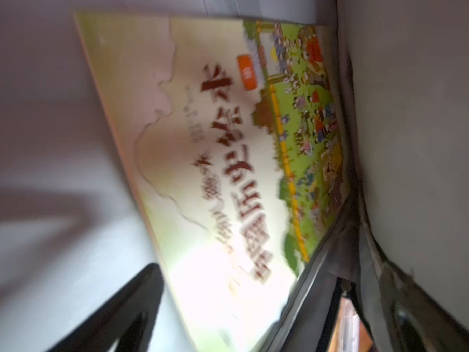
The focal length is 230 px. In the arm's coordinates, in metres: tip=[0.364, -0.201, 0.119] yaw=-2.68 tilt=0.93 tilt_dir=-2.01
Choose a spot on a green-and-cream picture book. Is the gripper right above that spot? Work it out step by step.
Green-and-cream picture book: pixel (220, 159)
Where the gripper would land: (197, 243)
Offset right in the picture ≈ 0.013 m
Offset up in the picture ≈ 0.045 m
Picture right, in the arm's axes = (cos(yaw), sin(yaw)) = (cos(-2.68), sin(-2.68)) = (-0.895, -0.445)
Picture up, in the arm's axes = (-sin(yaw), cos(yaw)) = (0.445, -0.895)
Move = offset right · picture right + offset up · picture up = 0.013 · (-0.895, -0.445) + 0.045 · (0.445, -0.895) = (0.008, -0.046) m
Goal = tip + move = (0.364, -0.201) + (0.008, -0.046) = (0.372, -0.247) m
Distance to move = √(0.008² + (-0.046)²) = 0.047 m
Lined up (within 0.02 m)? 0.047 ≥ 0.02, so no
